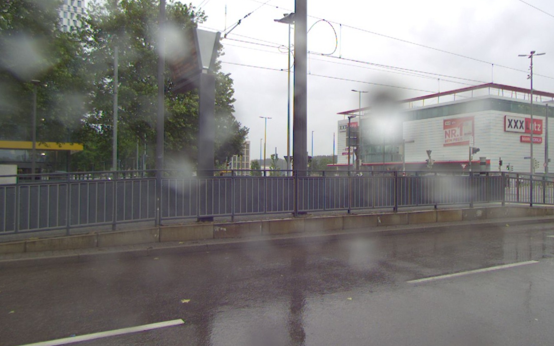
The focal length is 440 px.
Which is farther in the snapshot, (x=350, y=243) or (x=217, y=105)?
(x=217, y=105)

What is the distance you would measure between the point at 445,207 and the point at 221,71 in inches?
1265

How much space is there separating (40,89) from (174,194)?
26870 mm

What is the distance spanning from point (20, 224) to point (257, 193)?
4.05m

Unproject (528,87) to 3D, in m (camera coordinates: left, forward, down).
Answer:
(-27.46, 47.69, -9.03)

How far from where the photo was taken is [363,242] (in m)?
9.77

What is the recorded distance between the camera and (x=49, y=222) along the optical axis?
7.03 meters

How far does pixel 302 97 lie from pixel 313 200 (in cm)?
217

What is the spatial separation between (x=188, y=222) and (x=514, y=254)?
33.1ft

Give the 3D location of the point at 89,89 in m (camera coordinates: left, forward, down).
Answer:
(13.77, 32.86, -5.89)

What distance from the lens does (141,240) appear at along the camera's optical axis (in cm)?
757

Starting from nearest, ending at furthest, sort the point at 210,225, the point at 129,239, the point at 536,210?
the point at 129,239 → the point at 210,225 → the point at 536,210

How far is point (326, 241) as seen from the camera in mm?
8959

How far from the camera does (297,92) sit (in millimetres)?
9703

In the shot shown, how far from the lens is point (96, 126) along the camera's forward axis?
123 ft

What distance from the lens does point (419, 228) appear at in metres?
10.2

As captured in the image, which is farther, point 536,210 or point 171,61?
point 536,210

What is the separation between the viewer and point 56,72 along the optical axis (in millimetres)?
29270

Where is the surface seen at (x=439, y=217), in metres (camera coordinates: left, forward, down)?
(-4.14, 11.23, 1.09)

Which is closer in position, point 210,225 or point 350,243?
point 210,225

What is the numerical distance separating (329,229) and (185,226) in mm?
2935

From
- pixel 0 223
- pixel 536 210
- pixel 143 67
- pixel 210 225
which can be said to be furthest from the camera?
pixel 143 67

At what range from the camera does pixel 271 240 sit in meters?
8.23
